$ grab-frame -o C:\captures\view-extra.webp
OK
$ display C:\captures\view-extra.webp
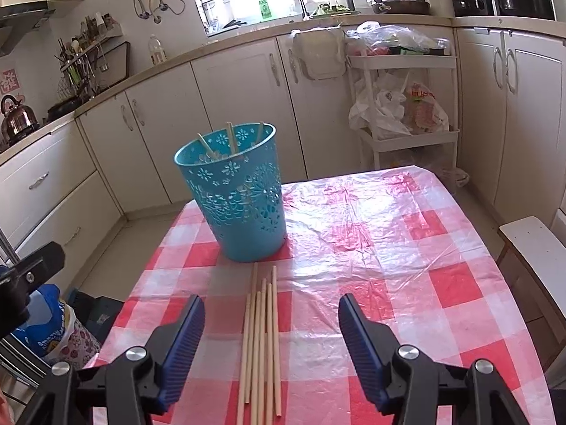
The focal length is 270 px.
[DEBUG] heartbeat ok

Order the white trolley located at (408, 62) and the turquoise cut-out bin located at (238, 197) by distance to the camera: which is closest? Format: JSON {"answer": "turquoise cut-out bin"}
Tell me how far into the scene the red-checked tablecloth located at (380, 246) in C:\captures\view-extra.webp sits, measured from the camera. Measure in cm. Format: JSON {"answer_cm": 33.1}
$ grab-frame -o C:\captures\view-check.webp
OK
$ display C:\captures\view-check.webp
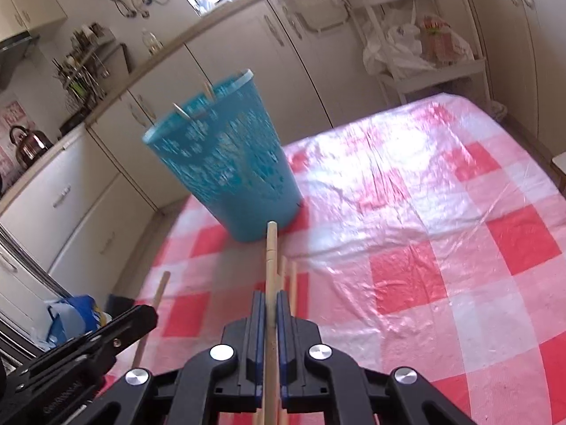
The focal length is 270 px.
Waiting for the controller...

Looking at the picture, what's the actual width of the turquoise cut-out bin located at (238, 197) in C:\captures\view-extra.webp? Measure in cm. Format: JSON {"answer_cm": 10.8}
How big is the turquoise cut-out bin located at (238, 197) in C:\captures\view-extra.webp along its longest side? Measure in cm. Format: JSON {"answer_cm": 19.1}
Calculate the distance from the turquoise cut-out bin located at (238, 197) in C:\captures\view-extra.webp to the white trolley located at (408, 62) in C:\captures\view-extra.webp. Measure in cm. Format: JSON {"answer_cm": 72.5}
